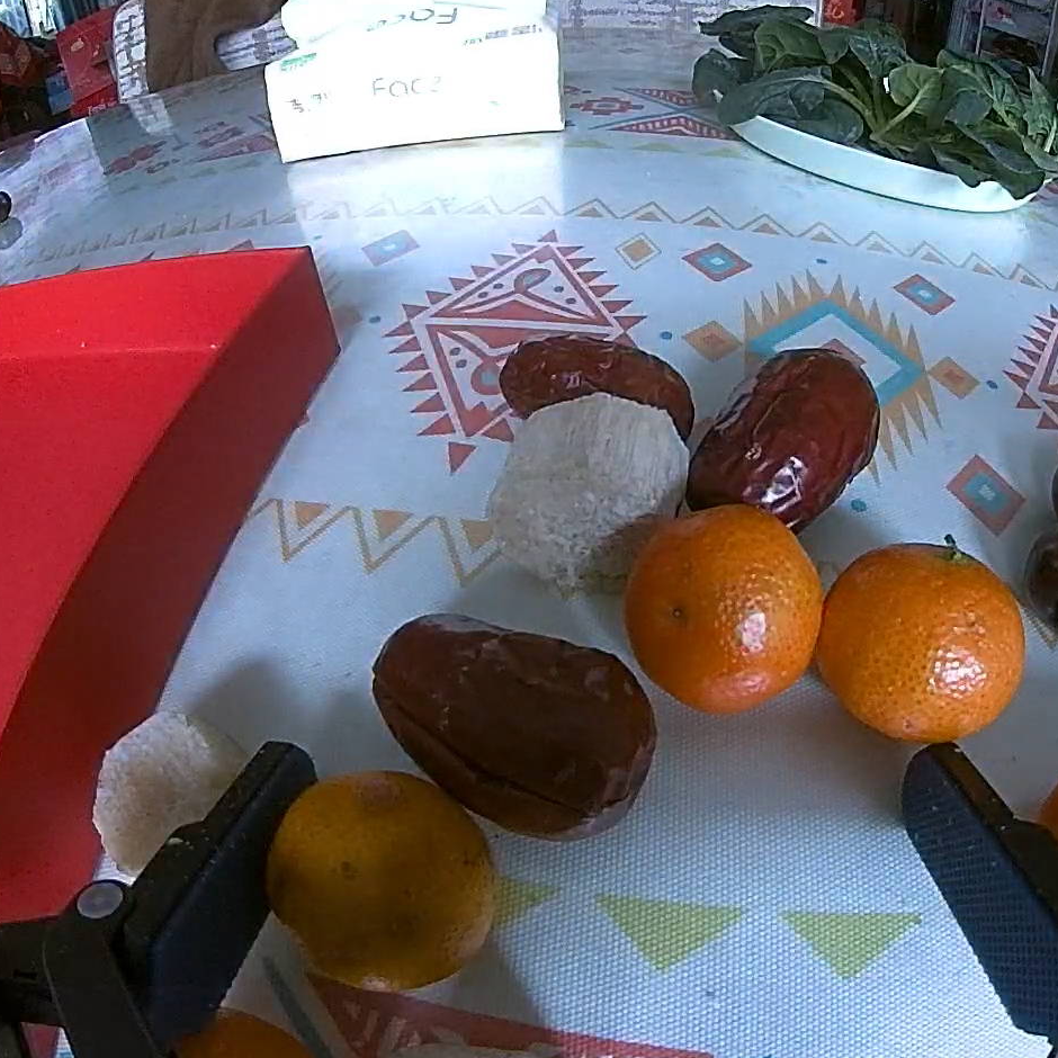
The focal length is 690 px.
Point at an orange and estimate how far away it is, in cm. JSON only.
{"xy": [724, 593], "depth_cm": 10.1}
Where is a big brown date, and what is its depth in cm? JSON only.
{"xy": [536, 731], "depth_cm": 9.2}
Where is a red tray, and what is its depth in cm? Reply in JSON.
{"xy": [86, 507], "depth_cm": 14.5}
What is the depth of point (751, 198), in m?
0.24
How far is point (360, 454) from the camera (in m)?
0.16
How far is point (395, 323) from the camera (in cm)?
18.9
